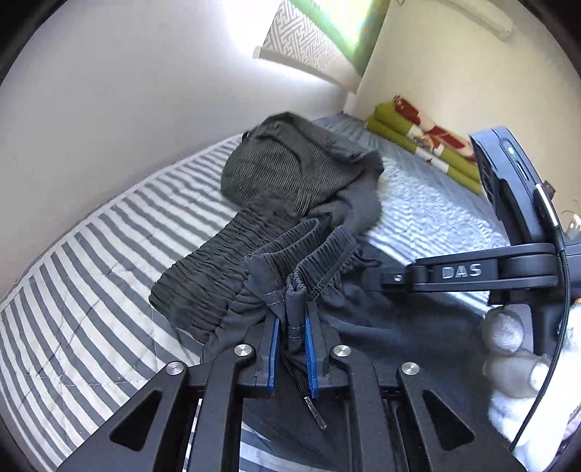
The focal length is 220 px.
Distance between the spot at (199, 61) and the spot at (386, 142) please
[cm] Answer: Around 111.7 cm.
Depth of the spot at (328, 352) from the viewer? [cm] Answer: Depth: 7.7 cm.
From where this photo was taken, how far away is the spot at (112, 303)? [cm] Answer: 16.0 cm, roughly.
what depth is the spot at (214, 201) at
[cm] Answer: It's about 29.9 cm away.
How far off is the spot at (199, 61) from whoever took this picture? [cm] Answer: Depth: 25.1 cm.
Q: distance between the spot at (332, 284) and the spot at (328, 352)? [cm] Answer: Around 12.5 cm, point to point.
The spot at (386, 142) or the spot at (332, 284), which one's closer? Answer: Closer: the spot at (332, 284)
I want to know how far the spot at (357, 97) is from the camera. [cm] Answer: About 149.1 cm from the camera.
